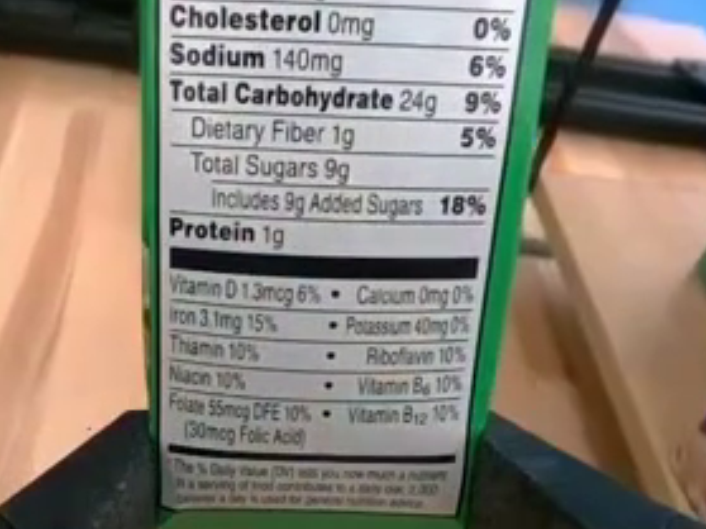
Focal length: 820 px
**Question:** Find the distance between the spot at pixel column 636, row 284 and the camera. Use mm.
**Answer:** It's about 351 mm away.

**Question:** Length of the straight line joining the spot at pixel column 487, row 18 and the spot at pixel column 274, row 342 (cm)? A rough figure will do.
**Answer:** That's roughly 4 cm.

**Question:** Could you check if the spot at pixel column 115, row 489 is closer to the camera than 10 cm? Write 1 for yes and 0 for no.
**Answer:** 1

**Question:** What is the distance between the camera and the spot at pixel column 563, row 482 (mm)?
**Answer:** Approximately 84 mm.

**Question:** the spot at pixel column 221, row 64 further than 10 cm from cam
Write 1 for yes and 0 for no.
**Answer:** 0

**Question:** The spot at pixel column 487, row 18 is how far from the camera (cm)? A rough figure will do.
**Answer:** Estimated at 8 cm.

